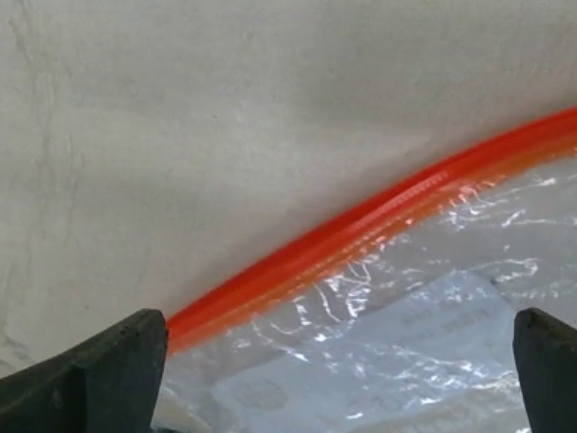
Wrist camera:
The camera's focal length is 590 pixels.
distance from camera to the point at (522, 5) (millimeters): 156
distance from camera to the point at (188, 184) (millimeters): 213
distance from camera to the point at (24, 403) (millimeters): 89
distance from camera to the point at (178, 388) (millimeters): 270
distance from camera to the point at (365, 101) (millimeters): 181
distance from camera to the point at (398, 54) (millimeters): 171
